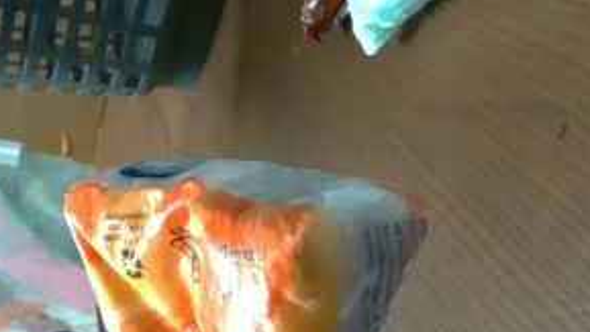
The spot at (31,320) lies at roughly 1096 mm from the camera.
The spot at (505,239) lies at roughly 216 mm from the camera.
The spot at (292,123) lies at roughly 374 mm from the camera.
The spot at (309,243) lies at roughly 71 mm from the camera.
